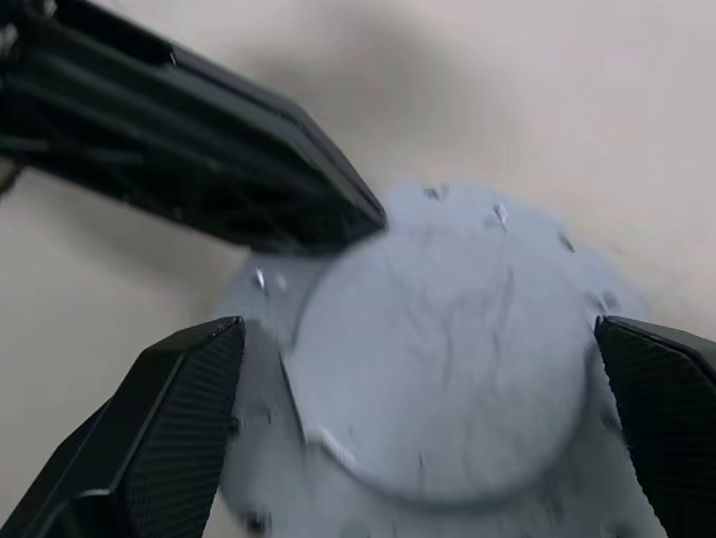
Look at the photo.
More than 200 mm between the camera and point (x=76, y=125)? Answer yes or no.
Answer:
No
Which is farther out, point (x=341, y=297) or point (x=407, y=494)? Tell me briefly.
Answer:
point (x=341, y=297)
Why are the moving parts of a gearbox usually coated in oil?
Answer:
Oil reduces friction and wear between the gears and helps carry heat away.
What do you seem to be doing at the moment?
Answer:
Grasping a round object
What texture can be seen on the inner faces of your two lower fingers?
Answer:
Fine parallel ridges
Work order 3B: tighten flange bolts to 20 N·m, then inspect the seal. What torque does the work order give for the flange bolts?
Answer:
20 N·m
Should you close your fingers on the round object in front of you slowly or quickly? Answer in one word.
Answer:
Slowly
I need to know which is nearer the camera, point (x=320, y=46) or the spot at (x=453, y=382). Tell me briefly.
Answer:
The spot at (x=453, y=382) is in front.
